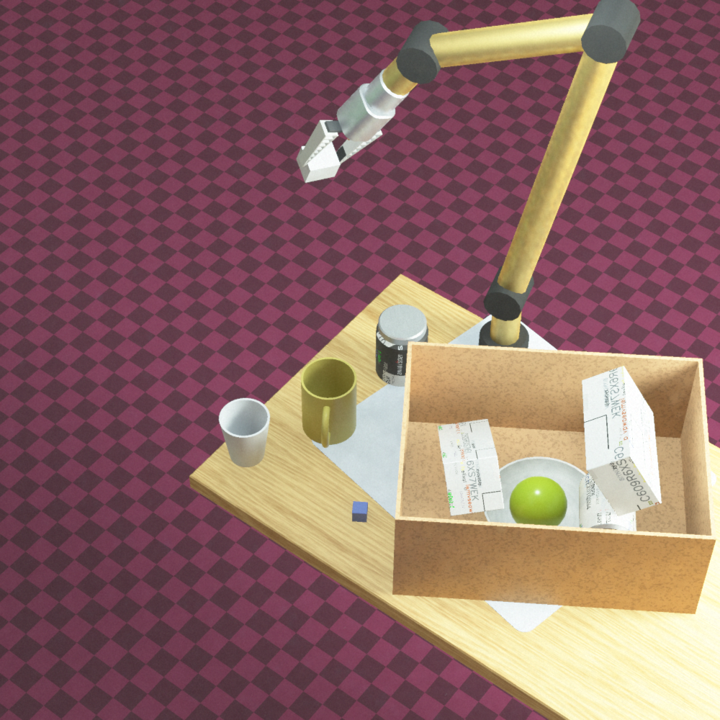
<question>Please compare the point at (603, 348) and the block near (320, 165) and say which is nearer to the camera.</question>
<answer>the block near (320, 165)</answer>
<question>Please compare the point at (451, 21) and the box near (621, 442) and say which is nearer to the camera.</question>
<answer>the box near (621, 442)</answer>
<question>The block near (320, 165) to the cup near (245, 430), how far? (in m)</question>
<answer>0.39 m</answer>
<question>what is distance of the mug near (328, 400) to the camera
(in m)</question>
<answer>2.35 m</answer>
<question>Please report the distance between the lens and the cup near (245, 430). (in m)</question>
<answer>2.42 m</answer>
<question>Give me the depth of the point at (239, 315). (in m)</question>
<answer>3.63 m</answer>
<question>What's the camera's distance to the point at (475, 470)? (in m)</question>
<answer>2.19 m</answer>
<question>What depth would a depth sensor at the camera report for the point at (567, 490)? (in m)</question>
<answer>2.36 m</answer>
